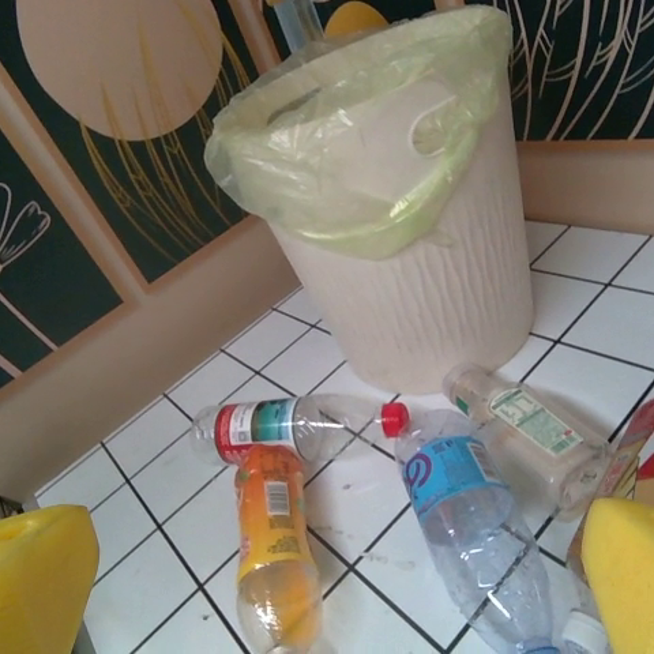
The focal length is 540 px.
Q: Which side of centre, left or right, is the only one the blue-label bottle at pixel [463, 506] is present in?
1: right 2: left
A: 1: right
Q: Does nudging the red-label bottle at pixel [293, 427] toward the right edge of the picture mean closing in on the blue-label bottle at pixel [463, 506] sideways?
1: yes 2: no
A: 1: yes
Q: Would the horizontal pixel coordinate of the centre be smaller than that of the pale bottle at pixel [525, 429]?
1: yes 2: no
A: 1: yes
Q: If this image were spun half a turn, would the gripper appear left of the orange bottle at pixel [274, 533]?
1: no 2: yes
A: 2: yes
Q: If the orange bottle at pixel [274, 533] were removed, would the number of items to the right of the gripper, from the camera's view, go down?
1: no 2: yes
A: 1: no
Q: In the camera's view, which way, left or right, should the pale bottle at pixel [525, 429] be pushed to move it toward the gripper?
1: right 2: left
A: 2: left
